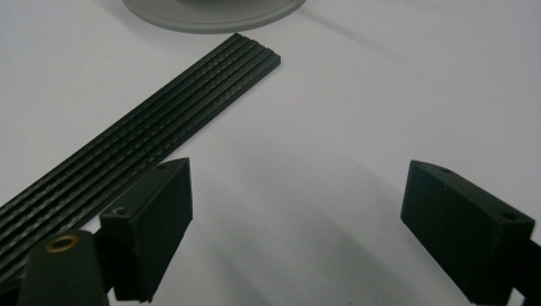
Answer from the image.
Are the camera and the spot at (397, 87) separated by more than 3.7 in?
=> yes
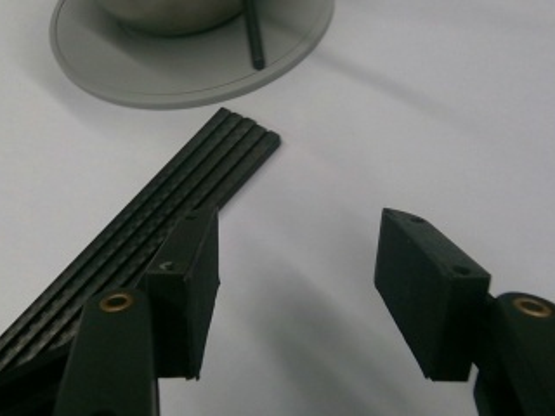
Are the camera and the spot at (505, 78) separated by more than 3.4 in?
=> yes
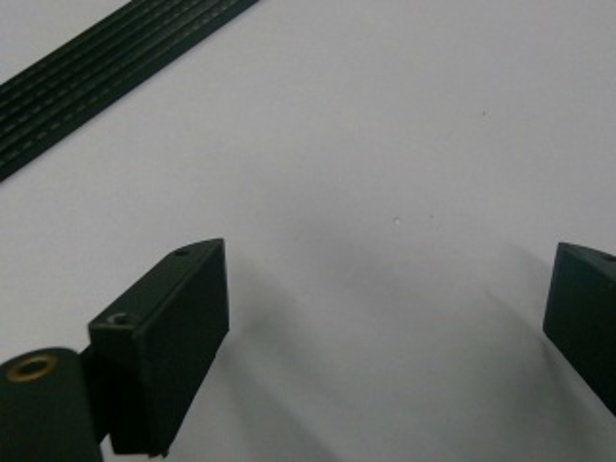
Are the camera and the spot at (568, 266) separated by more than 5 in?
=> no
